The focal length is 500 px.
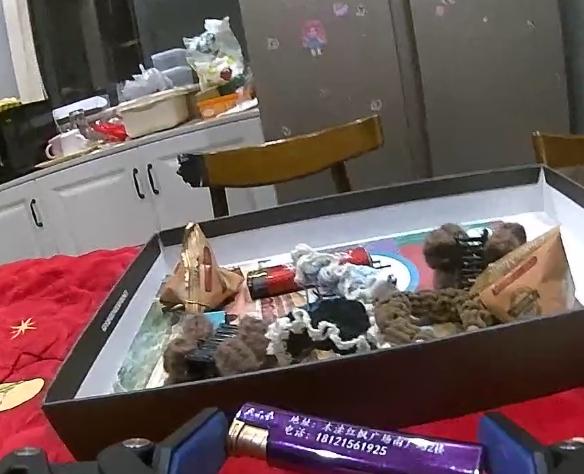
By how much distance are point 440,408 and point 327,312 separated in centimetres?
7.7

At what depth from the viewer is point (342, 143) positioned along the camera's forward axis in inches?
41.11

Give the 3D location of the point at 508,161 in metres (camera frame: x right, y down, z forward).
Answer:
(0.624, -0.233, 1.367)

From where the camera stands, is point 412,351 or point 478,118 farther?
point 478,118

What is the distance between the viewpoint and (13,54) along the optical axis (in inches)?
75.59

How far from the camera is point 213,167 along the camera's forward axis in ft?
3.613

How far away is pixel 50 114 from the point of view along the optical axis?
194.0 cm

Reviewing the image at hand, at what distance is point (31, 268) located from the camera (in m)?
0.501

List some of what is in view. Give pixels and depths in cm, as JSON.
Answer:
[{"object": "half-filled black box", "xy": [492, 371], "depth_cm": 18.1}, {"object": "purple lighter", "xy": [358, 452], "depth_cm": 12.3}]

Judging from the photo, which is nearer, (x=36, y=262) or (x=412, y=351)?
(x=412, y=351)

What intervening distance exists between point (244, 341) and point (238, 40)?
1861mm

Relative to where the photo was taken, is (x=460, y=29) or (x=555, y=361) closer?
(x=555, y=361)

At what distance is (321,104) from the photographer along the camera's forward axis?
52.18 inches

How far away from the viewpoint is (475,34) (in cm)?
125.4

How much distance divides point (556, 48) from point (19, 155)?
187.9 cm

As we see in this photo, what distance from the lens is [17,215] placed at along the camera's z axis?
1.759m

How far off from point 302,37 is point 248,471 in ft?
4.088

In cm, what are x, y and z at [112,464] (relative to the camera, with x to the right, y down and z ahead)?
(-3.5, 4.2, 8.4)
